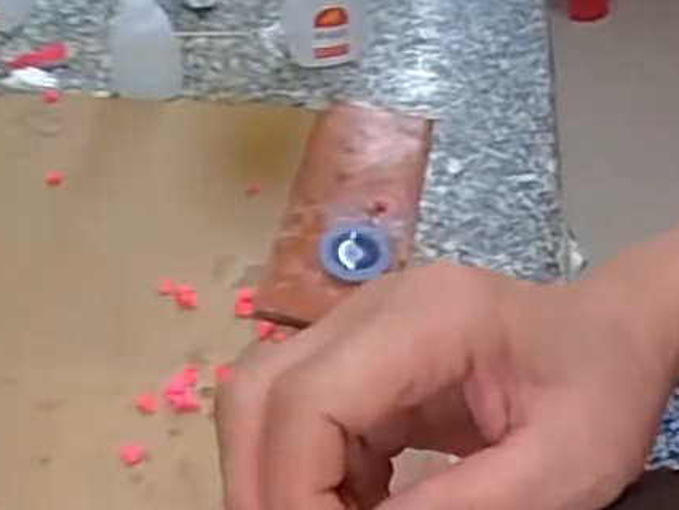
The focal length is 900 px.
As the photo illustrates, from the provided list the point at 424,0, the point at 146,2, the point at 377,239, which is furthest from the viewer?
the point at 424,0

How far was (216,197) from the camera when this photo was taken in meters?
0.41

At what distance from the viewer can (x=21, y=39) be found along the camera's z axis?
494 mm

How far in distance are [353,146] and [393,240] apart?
6.1 cm

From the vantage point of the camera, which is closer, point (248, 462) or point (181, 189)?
point (248, 462)

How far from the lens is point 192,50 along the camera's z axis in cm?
49.2

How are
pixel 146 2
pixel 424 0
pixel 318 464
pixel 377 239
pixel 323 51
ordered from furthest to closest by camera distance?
1. pixel 424 0
2. pixel 323 51
3. pixel 146 2
4. pixel 377 239
5. pixel 318 464

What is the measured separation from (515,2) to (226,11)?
173 millimetres

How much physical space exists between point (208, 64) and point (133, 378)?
20.2 centimetres

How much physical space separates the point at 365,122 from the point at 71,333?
0.17m

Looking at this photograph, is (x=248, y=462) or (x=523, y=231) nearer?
(x=248, y=462)

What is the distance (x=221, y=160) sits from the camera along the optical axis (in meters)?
0.43

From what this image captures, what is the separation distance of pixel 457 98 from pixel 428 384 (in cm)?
28.8

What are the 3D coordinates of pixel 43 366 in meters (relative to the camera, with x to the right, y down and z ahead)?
(-0.116, 0.044, 0.356)

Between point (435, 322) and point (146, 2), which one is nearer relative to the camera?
point (435, 322)

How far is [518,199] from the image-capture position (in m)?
0.43

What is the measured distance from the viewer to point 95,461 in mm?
329

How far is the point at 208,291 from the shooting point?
37.6cm

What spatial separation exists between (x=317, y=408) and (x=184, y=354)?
0.17m

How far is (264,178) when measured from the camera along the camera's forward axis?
41.9cm

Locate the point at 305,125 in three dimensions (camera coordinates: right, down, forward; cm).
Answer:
(-1.7, -6.5, 44.5)

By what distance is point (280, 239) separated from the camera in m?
0.39

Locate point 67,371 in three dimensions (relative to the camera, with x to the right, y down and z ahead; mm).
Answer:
(-106, 45, 354)
